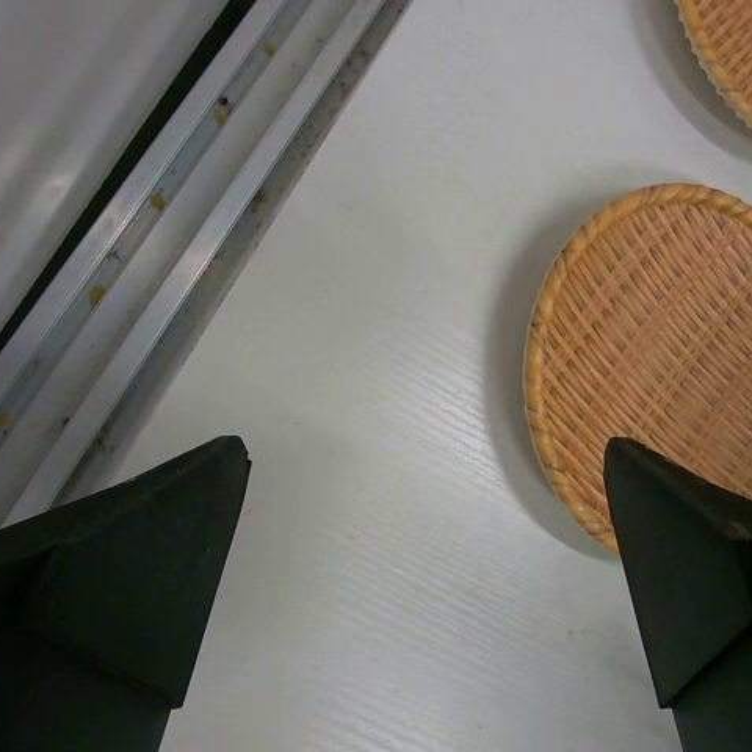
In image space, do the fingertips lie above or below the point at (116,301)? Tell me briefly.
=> The fingertips appear below the point at (116,301) in the picture.
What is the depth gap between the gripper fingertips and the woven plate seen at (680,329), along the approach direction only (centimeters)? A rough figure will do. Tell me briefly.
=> Something like 12 cm.
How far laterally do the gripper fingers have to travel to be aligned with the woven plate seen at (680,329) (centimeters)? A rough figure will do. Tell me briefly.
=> I'd say 11 cm right.
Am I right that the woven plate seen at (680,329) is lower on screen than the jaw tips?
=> No.
